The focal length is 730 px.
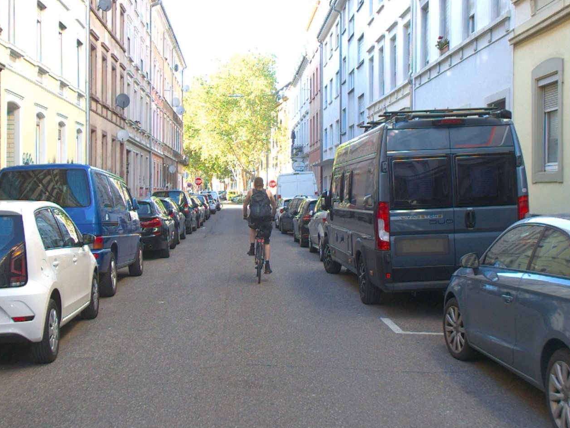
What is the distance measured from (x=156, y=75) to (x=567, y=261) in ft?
166

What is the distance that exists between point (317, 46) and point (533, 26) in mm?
40313

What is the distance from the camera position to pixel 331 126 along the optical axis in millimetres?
46416

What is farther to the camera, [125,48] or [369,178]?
[125,48]

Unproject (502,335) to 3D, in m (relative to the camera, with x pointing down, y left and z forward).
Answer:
(0.94, -1.78, 6.11)

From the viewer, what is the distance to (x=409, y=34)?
84.7ft

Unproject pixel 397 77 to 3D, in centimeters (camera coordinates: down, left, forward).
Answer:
(-477, -412, 2685)

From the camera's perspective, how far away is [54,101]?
23580mm

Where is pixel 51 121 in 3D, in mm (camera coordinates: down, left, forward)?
(-2849, 7540, 23216)

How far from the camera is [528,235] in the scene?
19.4ft

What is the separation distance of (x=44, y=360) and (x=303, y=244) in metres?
16.1

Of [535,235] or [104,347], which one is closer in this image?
[535,235]

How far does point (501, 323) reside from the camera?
20.2ft

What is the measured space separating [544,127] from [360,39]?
865 inches

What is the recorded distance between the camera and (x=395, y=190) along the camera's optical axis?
31.0 feet

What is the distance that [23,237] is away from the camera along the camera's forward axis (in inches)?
258

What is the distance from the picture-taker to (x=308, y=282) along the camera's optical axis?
42.3ft

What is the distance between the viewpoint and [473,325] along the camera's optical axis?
6.90 m

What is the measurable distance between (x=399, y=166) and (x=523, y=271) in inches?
151

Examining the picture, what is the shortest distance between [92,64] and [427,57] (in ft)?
48.0

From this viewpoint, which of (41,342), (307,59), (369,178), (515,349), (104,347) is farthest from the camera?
(307,59)

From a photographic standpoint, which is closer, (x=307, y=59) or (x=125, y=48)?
(x=125, y=48)

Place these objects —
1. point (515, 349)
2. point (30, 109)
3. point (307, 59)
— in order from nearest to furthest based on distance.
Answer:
point (515, 349)
point (30, 109)
point (307, 59)
